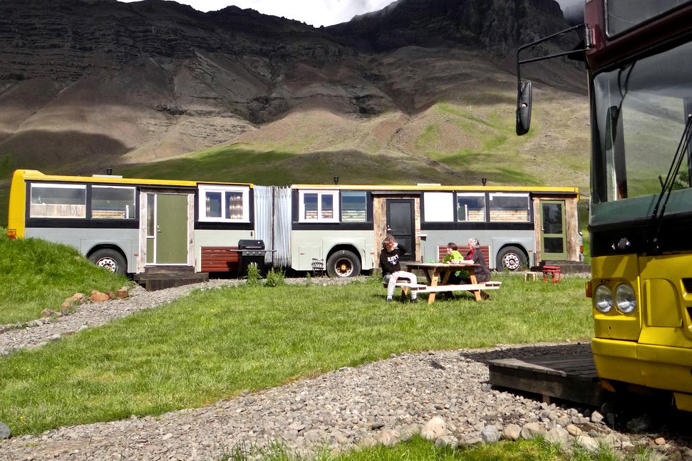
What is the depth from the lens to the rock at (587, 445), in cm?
461.9
